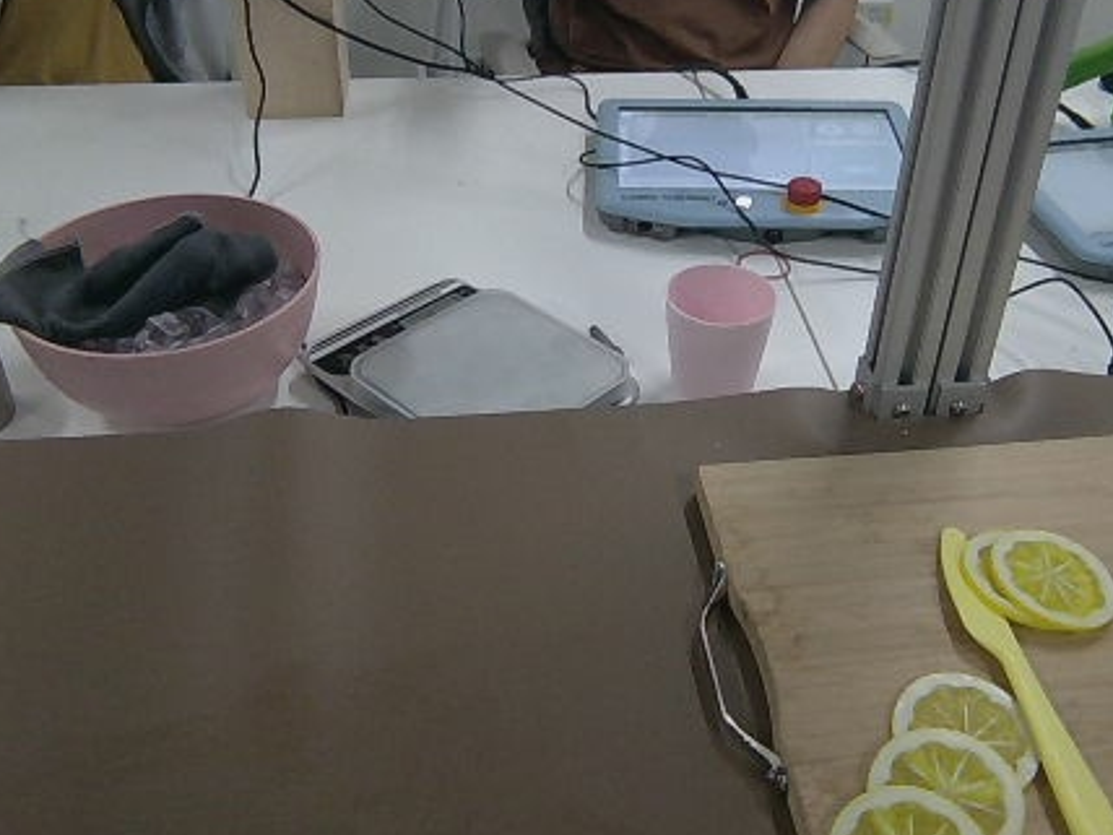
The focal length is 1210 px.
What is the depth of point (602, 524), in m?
0.596
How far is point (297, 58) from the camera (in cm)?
115.2
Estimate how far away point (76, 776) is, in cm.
47.3
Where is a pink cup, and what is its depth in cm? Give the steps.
Position in the image: (719, 305)
Opposite edges: (669, 331), (768, 331)
Span in the image = 768 - 669 = 99 px
Physical span ≈ 6.4 cm
Depth = focal length × physical span / span in the image = 1210 × 6.4 / 99 = 78.2 cm
